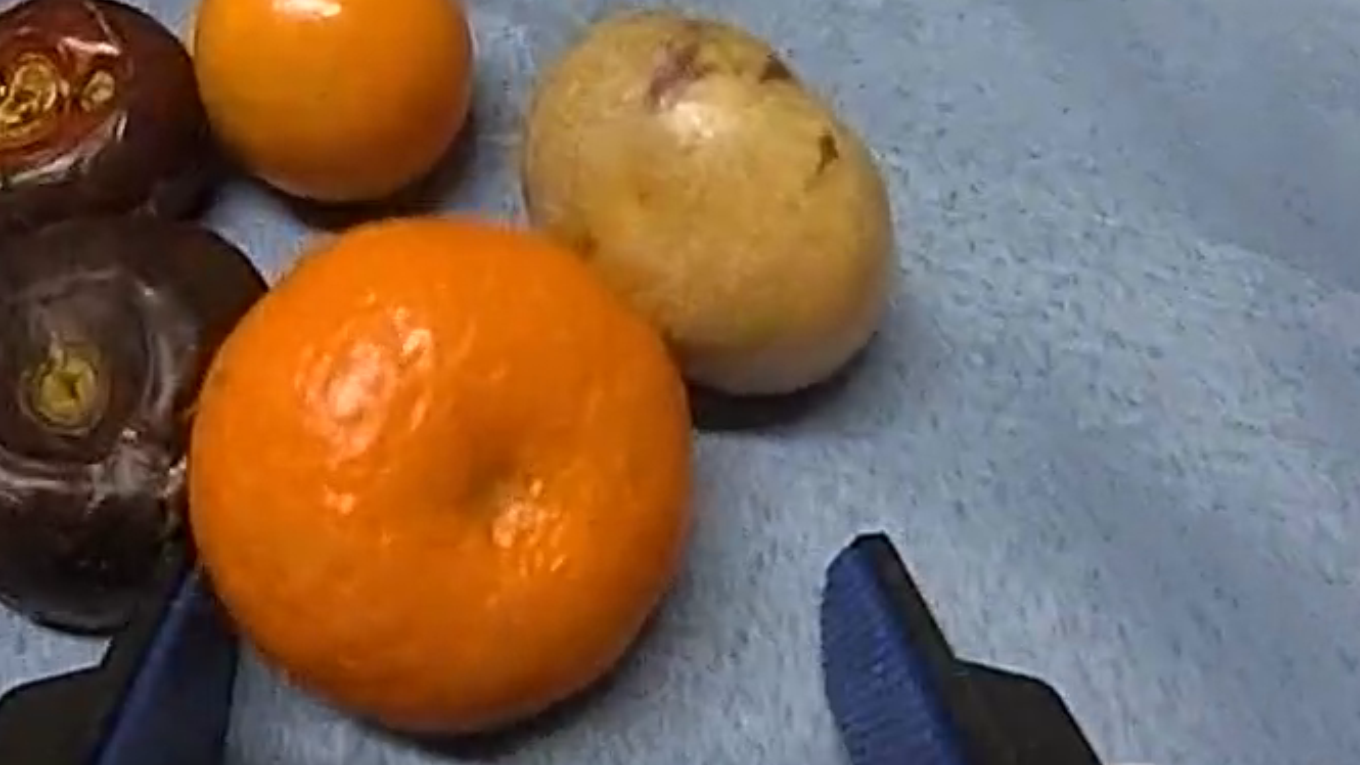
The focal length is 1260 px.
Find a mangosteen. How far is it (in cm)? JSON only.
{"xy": [58, 416], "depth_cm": 12.1}
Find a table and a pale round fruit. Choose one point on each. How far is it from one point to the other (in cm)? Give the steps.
Table: at (1162, 181), depth: about 15.5 cm
Pale round fruit: at (712, 201), depth: about 11.3 cm
Offset in the image plane: about 6.9 cm
Depth offset = 15.5 - 11.3 = 4.2 cm
Straight-line distance = sqrt(offset in the image plane^2 + depth offset^2) = sqrt(6.9^2 + 4.2^2) = 8.1 cm
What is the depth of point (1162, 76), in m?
0.165
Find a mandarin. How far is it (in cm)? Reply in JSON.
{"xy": [440, 477], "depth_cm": 9.7}
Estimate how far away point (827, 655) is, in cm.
11.8
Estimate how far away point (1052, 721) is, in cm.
8.7
